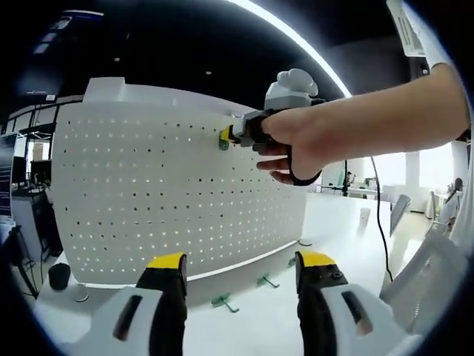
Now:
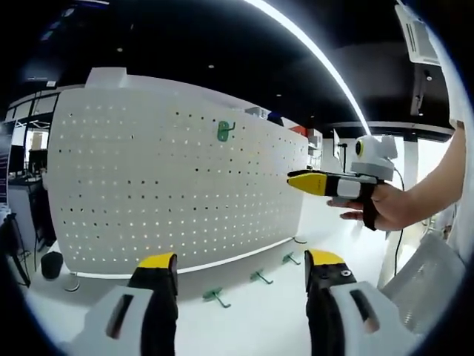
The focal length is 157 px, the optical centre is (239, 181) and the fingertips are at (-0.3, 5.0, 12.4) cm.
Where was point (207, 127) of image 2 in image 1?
[208, 137]
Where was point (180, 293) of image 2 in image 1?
[189, 297]
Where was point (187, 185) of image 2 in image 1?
[192, 195]
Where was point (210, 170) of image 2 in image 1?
[213, 179]
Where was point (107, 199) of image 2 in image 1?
[113, 211]
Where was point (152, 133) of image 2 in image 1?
[155, 145]
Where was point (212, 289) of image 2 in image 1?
[220, 295]
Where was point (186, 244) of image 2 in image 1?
[193, 252]
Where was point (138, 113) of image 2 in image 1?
[140, 126]
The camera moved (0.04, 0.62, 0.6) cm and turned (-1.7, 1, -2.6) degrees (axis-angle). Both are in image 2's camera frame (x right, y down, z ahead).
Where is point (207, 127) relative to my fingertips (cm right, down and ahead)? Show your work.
Same point in image 1: (208, 137)
Lens distortion: small
With the camera's turn undone = (208, 137) rotated by (1.7, -1, 2.6) degrees = (207, 130)
Shift in y = 130 - 127 = 3 px, too small to triangulate
Depth ≈ 29.5 cm
Right of the camera ≈ -6.3 cm
Down from the camera ≈ -10.7 cm
From the fingertips = (right, down, depth) - fingertips = (-6.3, -10.7, 29.5) - (-0.3, 5.0, 12.4) = (-6.0, -15.7, 17.1) cm
Between the fingers? no
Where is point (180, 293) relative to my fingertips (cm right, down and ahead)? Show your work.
Same point in image 1: (189, 297)
Lens distortion: too large to triangulate
Depth ≈ 22.8 cm
Right of the camera ≈ -11.3 cm
Down from the camera ≈ 21.5 cm
From the fingertips = (right, down, depth) - fingertips = (-11.3, 21.5, 22.8) - (-0.3, 5.0, 12.4) = (-11.0, 16.5, 10.4) cm
Between the fingers? no
